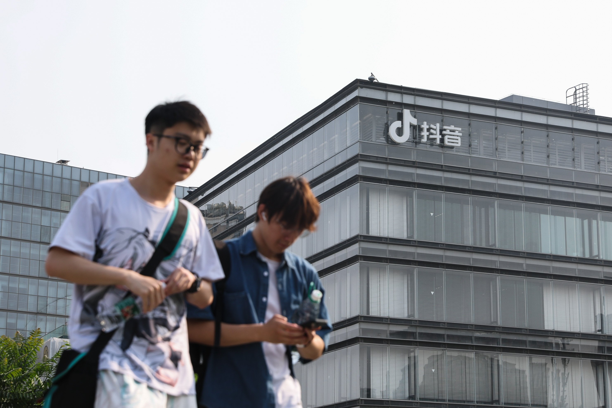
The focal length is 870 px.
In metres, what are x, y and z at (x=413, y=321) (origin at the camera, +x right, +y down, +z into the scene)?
(4.01, 4.37, 32.19)

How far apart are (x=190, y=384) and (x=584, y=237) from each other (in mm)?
34433

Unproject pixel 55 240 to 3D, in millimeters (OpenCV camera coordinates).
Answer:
(-1010, 149, 3490)

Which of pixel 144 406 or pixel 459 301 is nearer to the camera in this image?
pixel 144 406

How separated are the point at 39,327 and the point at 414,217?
1962 inches

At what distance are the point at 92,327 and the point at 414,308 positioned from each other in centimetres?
2961

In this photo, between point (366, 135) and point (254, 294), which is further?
point (366, 135)

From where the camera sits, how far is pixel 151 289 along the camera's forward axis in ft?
11.2

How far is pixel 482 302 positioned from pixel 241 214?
1371 cm

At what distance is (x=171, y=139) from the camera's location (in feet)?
12.4

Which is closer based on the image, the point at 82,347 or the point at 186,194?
the point at 82,347

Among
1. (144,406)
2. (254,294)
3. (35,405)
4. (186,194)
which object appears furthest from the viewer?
(186,194)

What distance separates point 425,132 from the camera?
34281 millimetres

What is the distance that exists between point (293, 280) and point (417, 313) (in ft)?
94.0

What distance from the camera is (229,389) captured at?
4043mm

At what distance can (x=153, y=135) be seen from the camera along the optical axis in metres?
3.84

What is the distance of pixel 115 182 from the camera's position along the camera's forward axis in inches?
149

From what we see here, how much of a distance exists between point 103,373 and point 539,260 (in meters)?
33.0

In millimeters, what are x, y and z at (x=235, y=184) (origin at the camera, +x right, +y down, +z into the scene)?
(-3557, -969, 43906)

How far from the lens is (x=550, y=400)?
33188 mm

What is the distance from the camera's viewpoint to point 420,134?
34.2 m

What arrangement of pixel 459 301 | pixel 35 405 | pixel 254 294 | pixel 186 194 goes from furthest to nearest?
pixel 186 194, pixel 459 301, pixel 35 405, pixel 254 294

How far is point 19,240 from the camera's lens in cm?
7506
